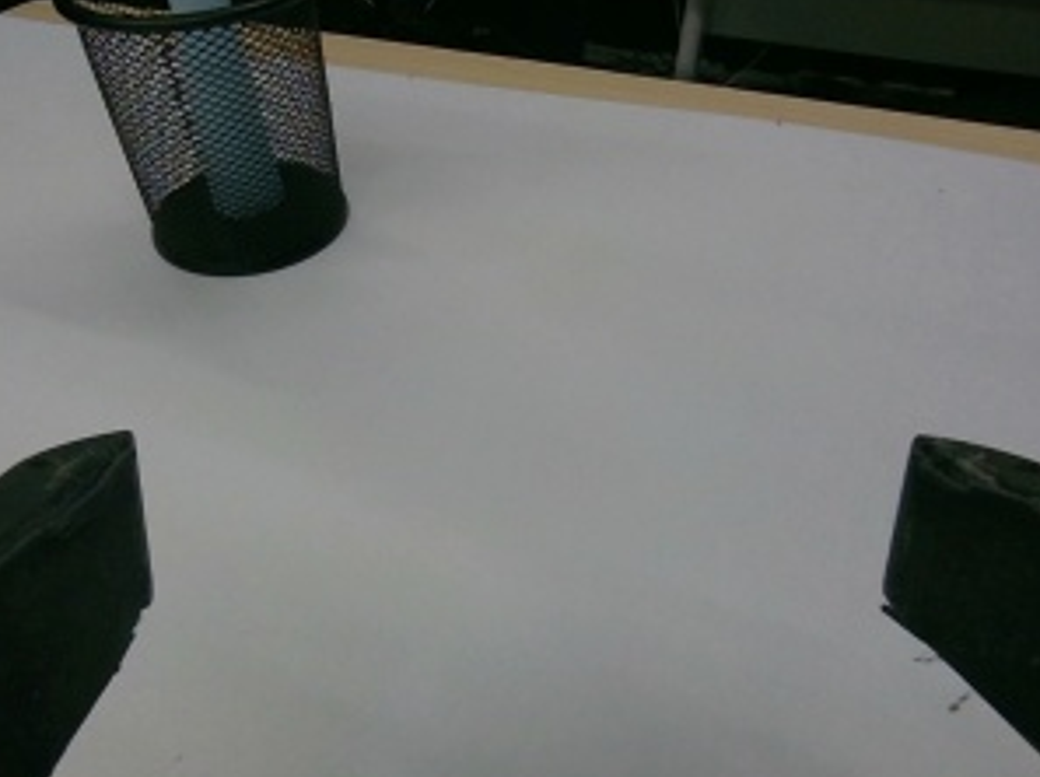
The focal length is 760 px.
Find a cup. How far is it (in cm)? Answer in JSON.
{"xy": [232, 155], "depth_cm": 26.6}
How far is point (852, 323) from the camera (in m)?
0.266
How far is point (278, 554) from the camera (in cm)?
20.6
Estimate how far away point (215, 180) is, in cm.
27.1
